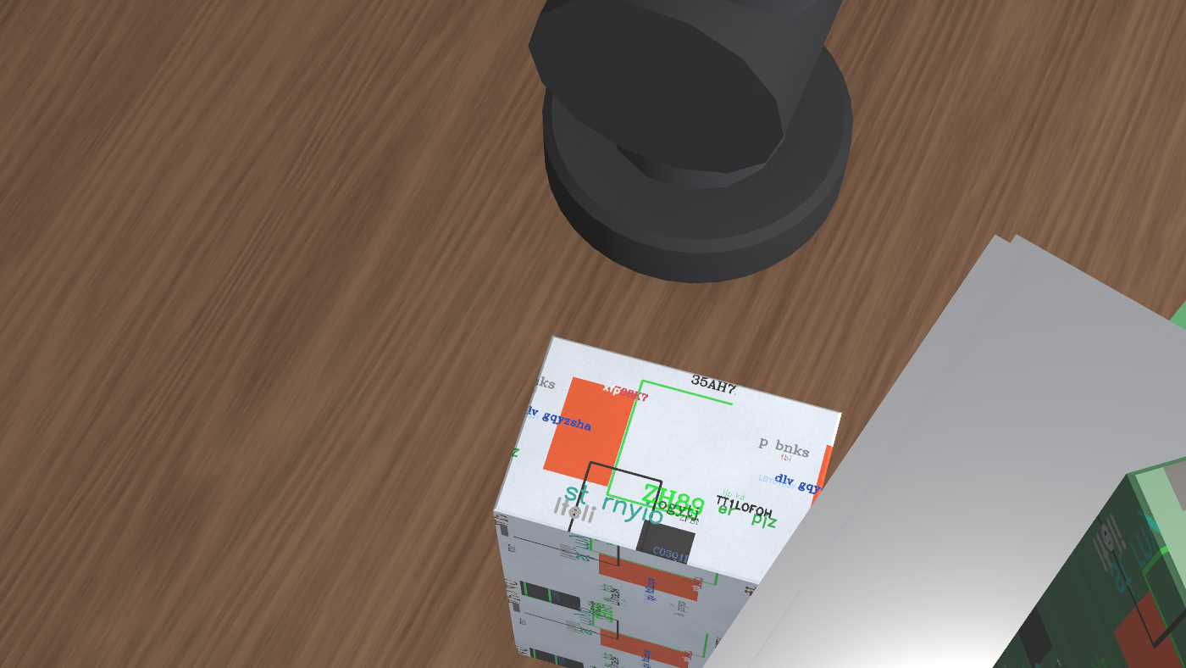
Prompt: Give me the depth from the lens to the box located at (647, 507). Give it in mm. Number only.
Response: 575

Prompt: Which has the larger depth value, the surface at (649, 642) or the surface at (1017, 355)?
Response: surface at (649, 642)

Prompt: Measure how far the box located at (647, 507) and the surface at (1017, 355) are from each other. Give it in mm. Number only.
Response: 138

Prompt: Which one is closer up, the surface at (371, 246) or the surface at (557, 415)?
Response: surface at (557, 415)

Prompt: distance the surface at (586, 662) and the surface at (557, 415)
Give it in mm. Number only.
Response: 151

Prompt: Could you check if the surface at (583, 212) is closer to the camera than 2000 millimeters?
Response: yes

